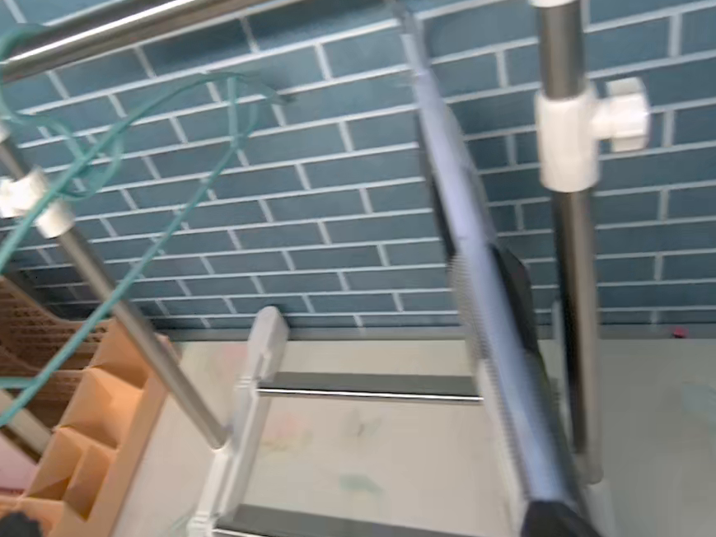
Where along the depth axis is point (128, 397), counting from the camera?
721 mm
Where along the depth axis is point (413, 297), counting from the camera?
730 mm
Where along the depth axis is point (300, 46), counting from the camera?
503 mm
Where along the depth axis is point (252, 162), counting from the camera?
612 mm
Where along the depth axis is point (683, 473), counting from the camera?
581 mm
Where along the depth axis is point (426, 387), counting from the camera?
684 mm
